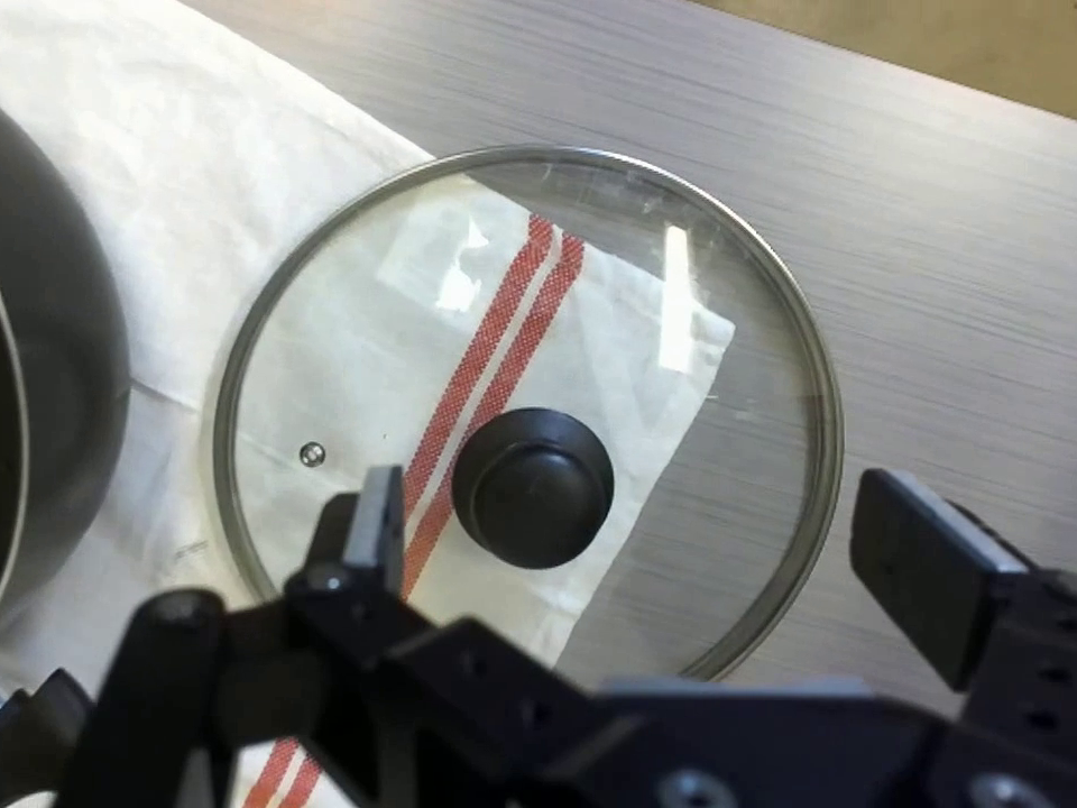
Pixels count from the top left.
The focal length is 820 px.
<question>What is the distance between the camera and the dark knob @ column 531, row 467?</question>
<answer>28.0 cm.</answer>
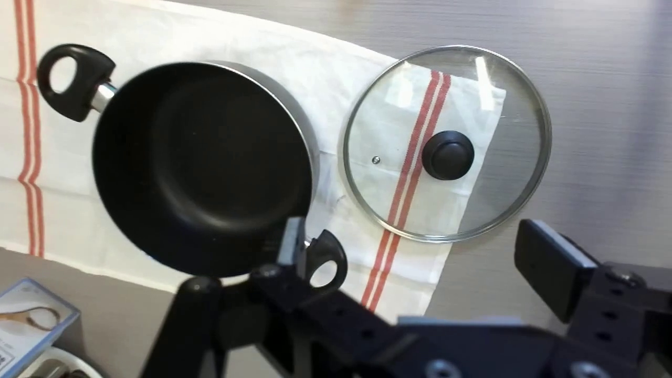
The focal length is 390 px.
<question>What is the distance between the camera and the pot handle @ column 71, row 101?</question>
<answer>40.1 cm.</answer>
